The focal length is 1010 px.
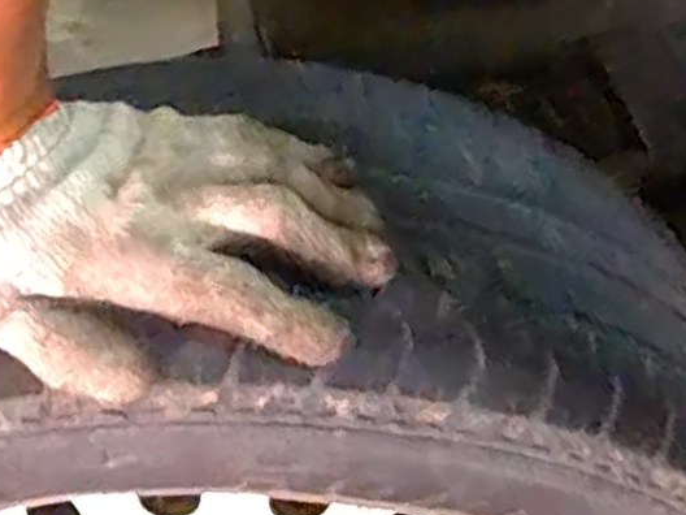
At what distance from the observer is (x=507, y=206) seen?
464 mm

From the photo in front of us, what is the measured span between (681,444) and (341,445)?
16.6 centimetres

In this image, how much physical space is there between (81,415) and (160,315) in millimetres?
51

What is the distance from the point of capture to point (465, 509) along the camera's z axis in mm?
420

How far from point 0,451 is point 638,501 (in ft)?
0.881

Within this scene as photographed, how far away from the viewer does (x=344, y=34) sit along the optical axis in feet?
2.201

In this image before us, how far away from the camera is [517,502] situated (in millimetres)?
422

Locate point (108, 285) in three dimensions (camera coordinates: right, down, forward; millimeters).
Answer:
(-85, 10, 356)

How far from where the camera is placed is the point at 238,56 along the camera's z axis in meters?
0.674

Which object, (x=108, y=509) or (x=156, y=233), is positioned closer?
(x=156, y=233)

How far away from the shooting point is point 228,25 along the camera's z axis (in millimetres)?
673

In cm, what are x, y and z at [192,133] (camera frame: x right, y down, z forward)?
(-5.9, -4.8, 39.0)

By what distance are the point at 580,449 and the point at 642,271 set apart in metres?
0.117

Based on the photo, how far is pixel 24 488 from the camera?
393 mm

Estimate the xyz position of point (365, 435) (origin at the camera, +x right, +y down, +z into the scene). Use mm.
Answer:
(8, 68, 390)

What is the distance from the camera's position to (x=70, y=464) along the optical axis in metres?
0.385

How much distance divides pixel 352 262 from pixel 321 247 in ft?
0.049

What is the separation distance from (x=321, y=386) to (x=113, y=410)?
3.08 inches

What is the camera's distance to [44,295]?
0.354m
